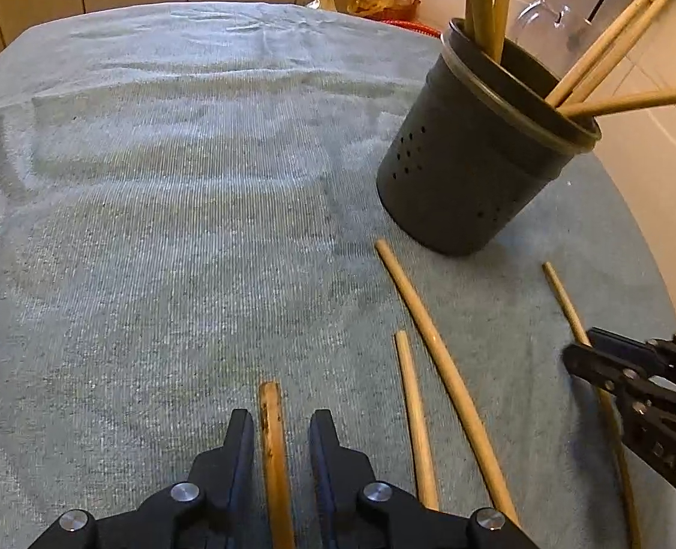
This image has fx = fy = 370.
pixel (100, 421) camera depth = 10 cm
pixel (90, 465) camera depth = 9 cm
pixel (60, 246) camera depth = 13 cm
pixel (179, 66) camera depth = 23 cm
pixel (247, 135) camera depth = 20 cm
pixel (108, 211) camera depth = 15 cm
